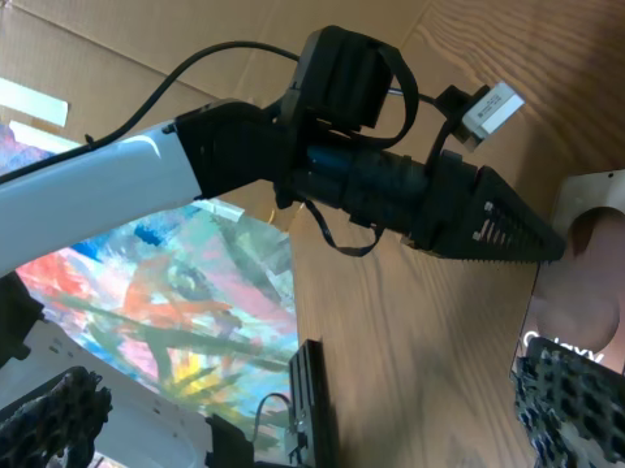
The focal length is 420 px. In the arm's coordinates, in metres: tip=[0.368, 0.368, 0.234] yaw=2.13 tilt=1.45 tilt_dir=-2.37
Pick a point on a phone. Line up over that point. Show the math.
Phone: at (590, 303)
Spot straight below the gripper: right of the image
Offset right in the image ≈ -0.008 m
Offset up in the image ≈ 0.135 m
Image right, in the arm's axes = (cos(yaw), sin(yaw)) = (cos(2.13), sin(2.13)) = (-0.531, 0.848)
Image up, in the arm's axes = (-sin(yaw), cos(yaw)) = (-0.848, -0.531)
Move = offset right × image right + offset up × image up = -0.008 × (-0.531, 0.848) + 0.135 × (-0.848, -0.531) = (-0.110, -0.078) m
New position = tip + move = (0.368, 0.368) + (-0.110, -0.078) = (0.258, 0.290) m
Distance to move = √((-0.110)² + (-0.078)²) = 0.135 m
Lined up to begin with (within 0.02 m)? 0.135 ≥ 0.02, so no
